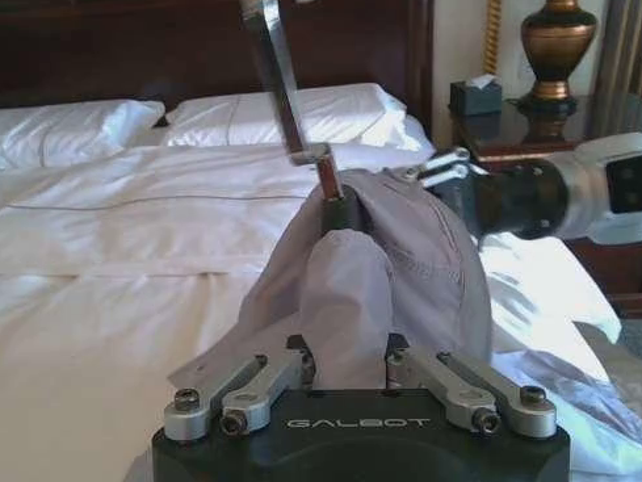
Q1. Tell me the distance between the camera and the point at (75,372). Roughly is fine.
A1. 0.7 m.

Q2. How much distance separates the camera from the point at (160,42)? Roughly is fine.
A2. 1.7 m.

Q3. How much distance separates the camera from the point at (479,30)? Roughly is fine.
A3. 1.7 m.

